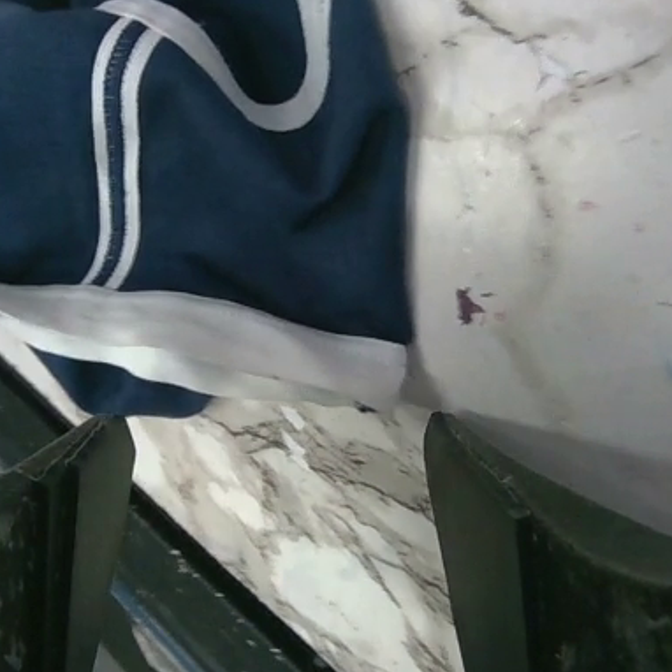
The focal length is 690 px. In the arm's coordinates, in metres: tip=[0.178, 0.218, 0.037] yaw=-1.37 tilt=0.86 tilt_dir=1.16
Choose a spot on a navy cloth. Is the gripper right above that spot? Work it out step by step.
Navy cloth: pixel (284, 224)
Where the gripper would land: (303, 416)
Gap right in the picture: about -0.001 m
Gap up in the picture: about 0.043 m
Picture right, in the arm's axes = (cos(yaw), sin(yaw)) = (cos(-1.37), sin(-1.37)) = (0.199, -0.980)
Picture up, in the arm's axes = (-sin(yaw), cos(yaw)) = (0.980, 0.199)
Move = gap right * picture right + gap up * picture up = -0.001 * (0.199, -0.980) + 0.043 * (0.980, 0.199) = (0.042, 0.010) m
Target = tip + move = (0.178, 0.218) + (0.042, 0.010) = (0.220, 0.228) m
Length of the move = sqrt(0.042^2 + 0.010^2) = 0.043 m
Lined up (within 0.02 m)? 0.043 >= 0.02, so no
